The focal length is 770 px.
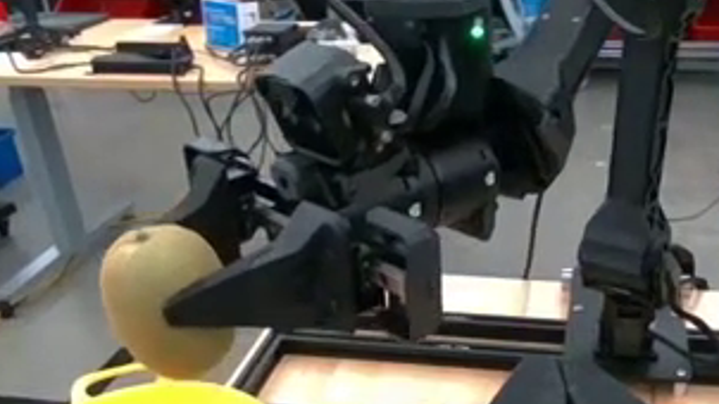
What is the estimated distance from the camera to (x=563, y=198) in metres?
3.105

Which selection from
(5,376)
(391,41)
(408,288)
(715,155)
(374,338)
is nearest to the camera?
(408,288)

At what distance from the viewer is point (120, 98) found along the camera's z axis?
4.533 metres

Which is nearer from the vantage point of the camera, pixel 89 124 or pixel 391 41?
pixel 391 41

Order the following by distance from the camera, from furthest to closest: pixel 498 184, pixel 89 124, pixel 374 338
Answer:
pixel 89 124
pixel 374 338
pixel 498 184

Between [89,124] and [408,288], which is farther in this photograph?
[89,124]

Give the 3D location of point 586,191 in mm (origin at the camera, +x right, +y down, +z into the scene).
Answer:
(951, -48, 3135)

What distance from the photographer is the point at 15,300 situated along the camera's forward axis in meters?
2.674

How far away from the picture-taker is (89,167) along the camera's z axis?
3.641m

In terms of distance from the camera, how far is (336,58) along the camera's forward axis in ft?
1.187

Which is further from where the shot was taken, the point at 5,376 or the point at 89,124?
the point at 89,124

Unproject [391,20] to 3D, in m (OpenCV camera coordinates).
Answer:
(0.018, -0.091, 0.401)

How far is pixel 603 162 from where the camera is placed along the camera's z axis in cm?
340.4

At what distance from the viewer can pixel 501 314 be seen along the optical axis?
0.851 meters

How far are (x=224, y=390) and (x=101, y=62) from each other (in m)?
1.994

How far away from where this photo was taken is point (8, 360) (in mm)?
2410

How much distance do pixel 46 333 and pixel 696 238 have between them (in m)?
2.205

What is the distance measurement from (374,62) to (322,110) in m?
0.049

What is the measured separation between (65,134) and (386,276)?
402.3 centimetres

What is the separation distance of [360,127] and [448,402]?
0.439 metres

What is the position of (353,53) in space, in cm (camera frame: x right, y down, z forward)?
(-0.1, -7.2, 38.7)

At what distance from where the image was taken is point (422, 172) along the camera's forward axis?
15.86 inches

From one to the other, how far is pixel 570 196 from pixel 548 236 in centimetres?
38.7
